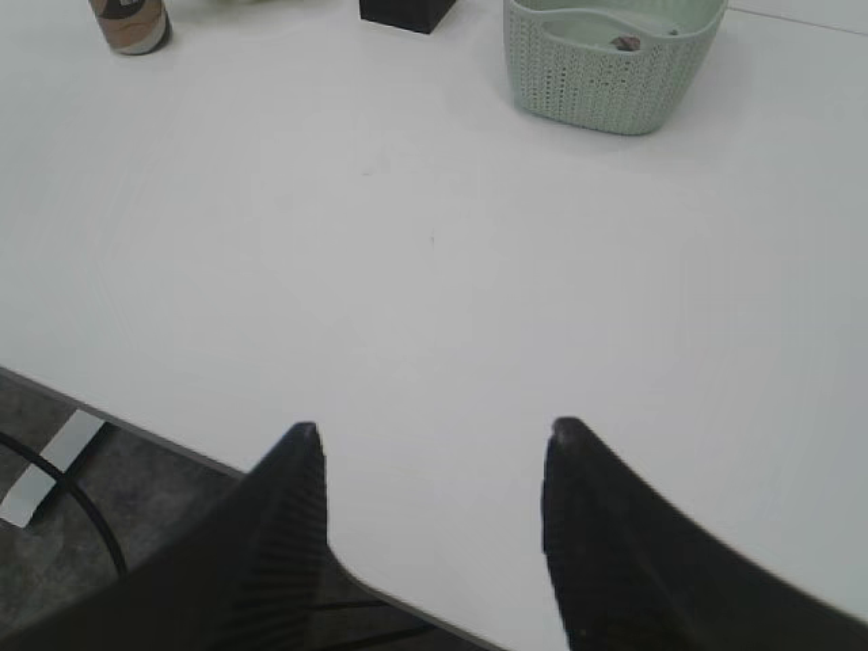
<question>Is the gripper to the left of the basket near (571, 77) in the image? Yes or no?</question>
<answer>Yes</answer>
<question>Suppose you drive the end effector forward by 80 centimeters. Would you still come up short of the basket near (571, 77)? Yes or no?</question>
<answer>No</answer>
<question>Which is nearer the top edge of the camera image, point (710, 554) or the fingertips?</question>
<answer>The fingertips</answer>
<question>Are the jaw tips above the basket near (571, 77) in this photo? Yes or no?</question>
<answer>No</answer>
